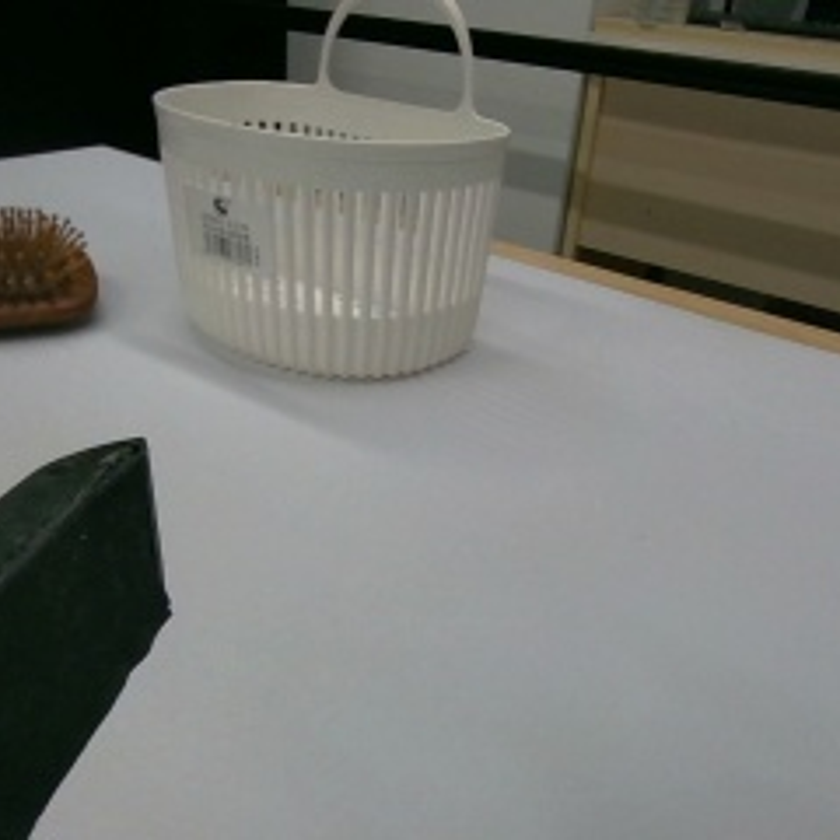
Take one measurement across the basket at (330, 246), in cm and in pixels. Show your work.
Physical size ≈ 14.4 cm
Edge pixels: (169, 215), (502, 171)
Size in pixels = √((502 - 169)² + (215 - 171)²) = 336 px
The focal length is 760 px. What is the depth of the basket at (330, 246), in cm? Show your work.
Distance = focal length · physical size / size in pixels = 760 · 14.4 / 336 = 32.6 cm
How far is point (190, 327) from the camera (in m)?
0.367
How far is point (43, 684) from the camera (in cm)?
6.6
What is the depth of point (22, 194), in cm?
53.8
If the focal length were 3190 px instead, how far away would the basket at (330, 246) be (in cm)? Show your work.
Distance = focal length · physical size / size in pixels = 3190 · 14.4 / 336 = 136.7 cm
